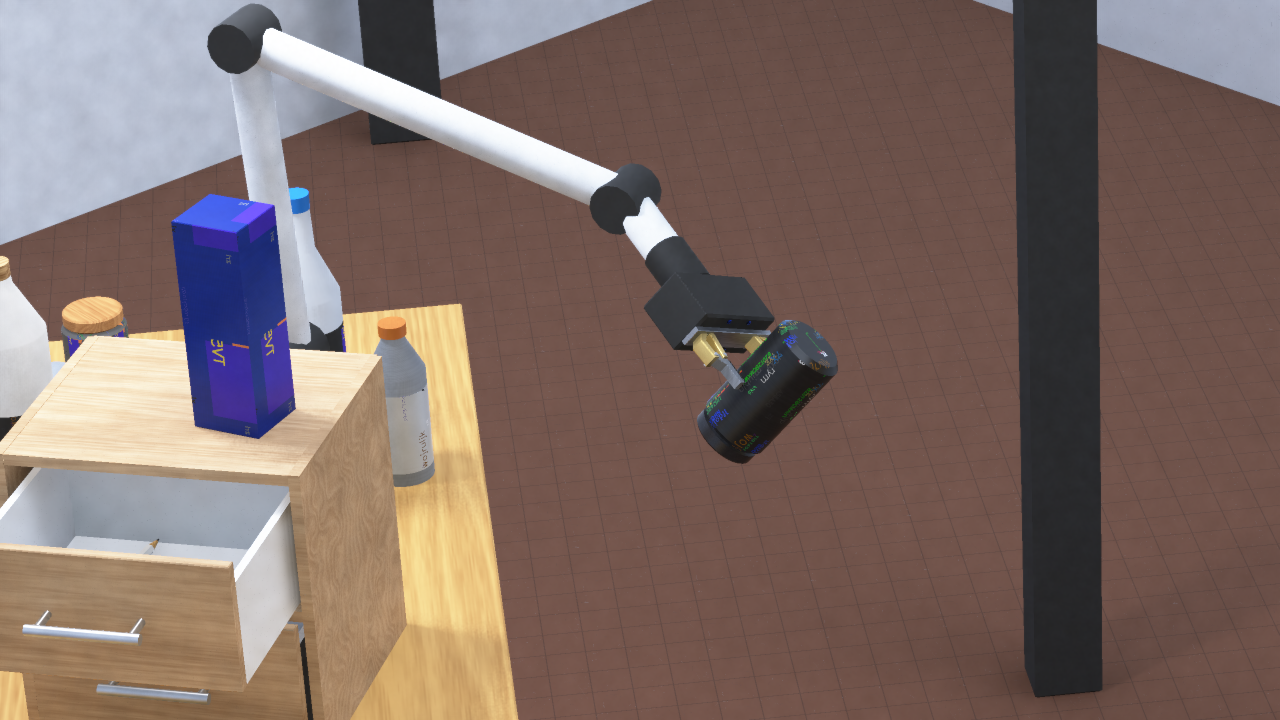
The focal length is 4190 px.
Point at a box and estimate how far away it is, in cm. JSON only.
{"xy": [234, 315], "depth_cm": 386.4}
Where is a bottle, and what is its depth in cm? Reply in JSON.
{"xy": [405, 405], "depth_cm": 441.2}
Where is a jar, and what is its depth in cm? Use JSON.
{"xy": [768, 391], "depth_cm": 405.7}
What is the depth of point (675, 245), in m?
4.151
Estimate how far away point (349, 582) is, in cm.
400.6
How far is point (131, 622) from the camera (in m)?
3.780
